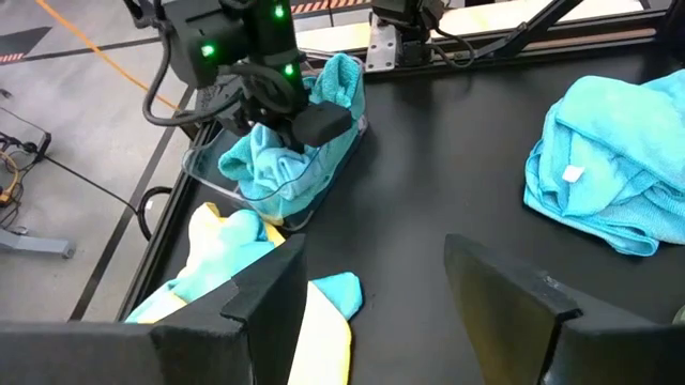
> Along the tool's pointing axis, how far past the tip is the teal cloth @ (246,244)?
Something like 27.3 cm.
> Along the tool's pointing axis, how far past the tip is the blue towel @ (614,123)?
Something like 28.3 cm.
> Sideways and up-down adjustment to point the claw at the blue towel @ (614,123)?
Shift 28.3 cm right and 0.2 cm up.
> Do we move right or left to line up with the teal cloth @ (246,244)?
Left, judging by the image.
